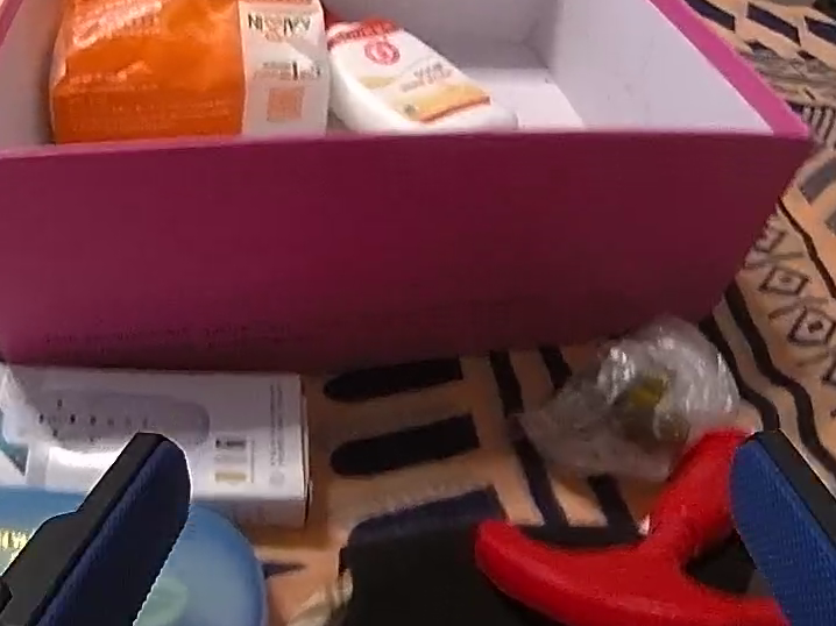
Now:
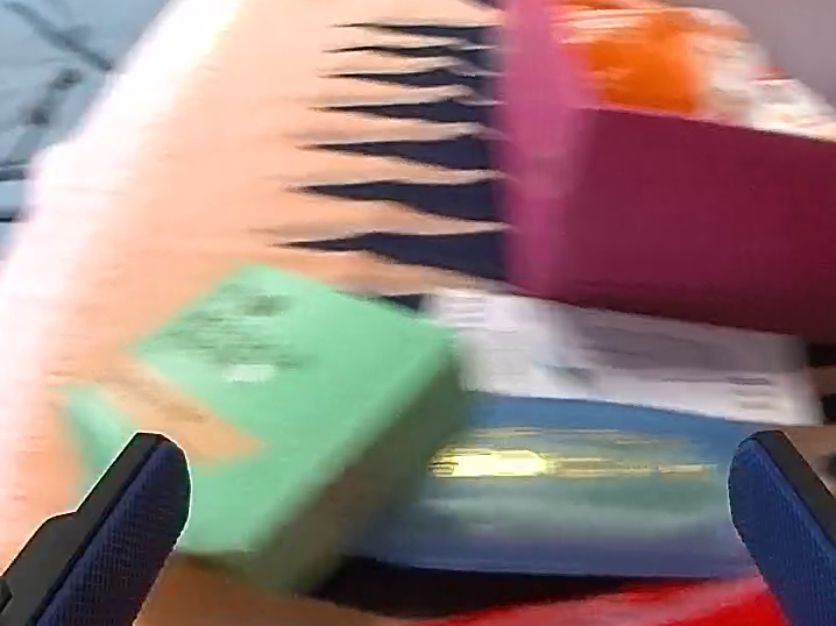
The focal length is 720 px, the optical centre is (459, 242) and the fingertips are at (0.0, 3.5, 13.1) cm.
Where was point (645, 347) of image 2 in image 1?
[111, 411]
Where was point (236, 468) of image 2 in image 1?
out of view
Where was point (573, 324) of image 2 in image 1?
[25, 392]
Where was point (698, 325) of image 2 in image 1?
[193, 376]
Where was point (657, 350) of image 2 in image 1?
[127, 414]
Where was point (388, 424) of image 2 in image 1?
out of view
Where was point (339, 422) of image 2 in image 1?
out of view
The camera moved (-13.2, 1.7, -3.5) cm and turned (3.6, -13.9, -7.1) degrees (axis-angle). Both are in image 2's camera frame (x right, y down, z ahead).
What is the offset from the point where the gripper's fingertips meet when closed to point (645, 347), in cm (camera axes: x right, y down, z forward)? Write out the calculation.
Same point in image 1: (111, 411)
Lens distortion: too large to triangulate
Estimated depth ≈ 25.3 cm
Right of the camera ≈ 6.7 cm
Down from the camera ≈ 3.8 cm
Offset = (right, down, depth) − fingertips = (6.7, 3.8, 25.3) − (0.0, 3.5, 13.1) = (6.7, 0.3, 12.2) cm
Between the fingers? no
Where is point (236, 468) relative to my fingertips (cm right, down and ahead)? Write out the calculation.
Same point in image 1: out of view, so can't triangulate
Estimated depth ≈ 16.9 cm
Right of the camera ≈ -5.6 cm
Down from the camera ≈ 5.7 cm
Offset = (right, down, depth) − fingertips = (-5.6, 5.7, 16.9) − (0.0, 3.5, 13.1) = (-5.6, 2.2, 3.8) cm
Between the fingers? no
